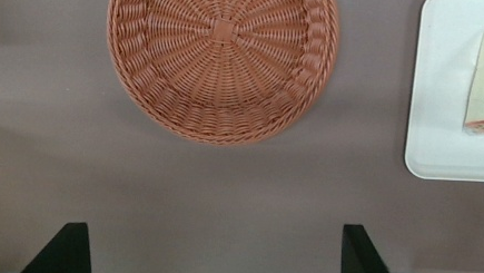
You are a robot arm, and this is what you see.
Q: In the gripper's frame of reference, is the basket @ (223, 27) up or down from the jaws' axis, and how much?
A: Up by 0.069 metres.
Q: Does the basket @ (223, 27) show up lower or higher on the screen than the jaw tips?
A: Higher.
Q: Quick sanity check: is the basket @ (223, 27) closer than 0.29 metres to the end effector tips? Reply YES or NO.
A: NO.
